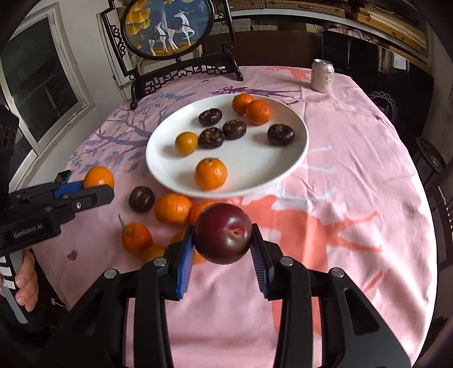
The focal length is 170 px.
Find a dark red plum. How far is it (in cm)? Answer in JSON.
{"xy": [223, 232], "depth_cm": 9.5}
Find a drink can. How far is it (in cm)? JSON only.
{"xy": [322, 76], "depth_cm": 33.7}
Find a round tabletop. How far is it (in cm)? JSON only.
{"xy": [354, 175], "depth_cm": 20.0}
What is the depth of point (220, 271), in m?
0.164
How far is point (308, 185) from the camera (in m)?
0.207
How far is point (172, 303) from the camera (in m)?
0.145
